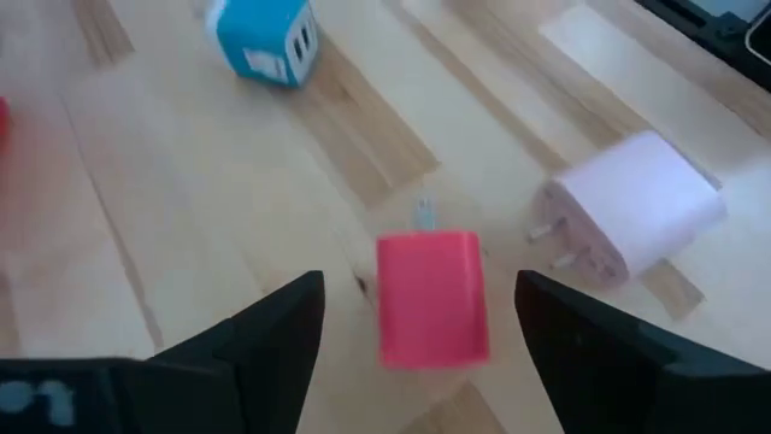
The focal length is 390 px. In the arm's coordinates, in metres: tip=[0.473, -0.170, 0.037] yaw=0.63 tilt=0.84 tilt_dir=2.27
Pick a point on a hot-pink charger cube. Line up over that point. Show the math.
Hot-pink charger cube: pixel (435, 299)
Spot straight below the gripper: (424, 291)
Offset right in the image: about 0.003 m
Offset up in the image: about -0.002 m
Image right, in the arm's axes = (cos(yaw), sin(yaw)) = (cos(0.63), sin(0.63)) = (0.808, 0.589)
Image up, in the arm's axes = (-sin(yaw), cos(yaw)) = (-0.589, 0.808)
Move = offset right * image right + offset up * image up = 0.003 * (0.808, 0.589) + (-0.002) * (-0.589, 0.808) = (0.004, 0.000) m
Goal = tip + move = (0.473, -0.170) + (0.004, 0.000) = (0.477, -0.170) m
Length of the move = sqrt(0.004^2 + 0.000^2) = 0.004 m
Lined up before moving (within 0.02 m)? 0.004 < 0.02, so yes
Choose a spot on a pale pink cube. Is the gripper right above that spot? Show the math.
Pale pink cube: pixel (633, 217)
Spot straight below the gripper: (424, 291)
Offset right in the image: about 0.068 m
Offset up in the image: about 0.024 m
Image right, in the arm's axes = (cos(yaw), sin(yaw)) = (cos(0.63), sin(0.63)) = (0.808, 0.589)
Image up, in the arm's axes = (-sin(yaw), cos(yaw)) = (-0.589, 0.808)
Move = offset right * image right + offset up * image up = 0.068 * (0.808, 0.589) + 0.024 * (-0.589, 0.808) = (0.041, 0.059) m
Goal = tip + move = (0.473, -0.170) + (0.041, 0.059) = (0.514, -0.111) m
Length of the move = sqrt(0.041^2 + 0.059^2) = 0.072 m
Lined up (within 0.02 m)? 0.072 >= 0.02, so no
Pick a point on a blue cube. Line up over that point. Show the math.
Blue cube: pixel (262, 44)
Spot straight below the gripper: (424, 291)
Offset right in the image: about -0.066 m
Offset up in the image: about 0.112 m
Image right, in the arm's axes = (cos(yaw), sin(yaw)) = (cos(0.63), sin(0.63)) = (0.808, 0.589)
Image up, in the arm's axes = (-sin(yaw), cos(yaw)) = (-0.589, 0.808)
Move = offset right * image right + offset up * image up = -0.066 * (0.808, 0.589) + 0.112 * (-0.589, 0.808) = (-0.119, 0.052) m
Goal = tip + move = (0.473, -0.170) + (-0.119, 0.052) = (0.354, -0.118) m
Length of the move = sqrt((-0.119)^2 + 0.052^2) = 0.130 m
Lined up before moving (within 0.02 m)? 0.130 >= 0.02, so no
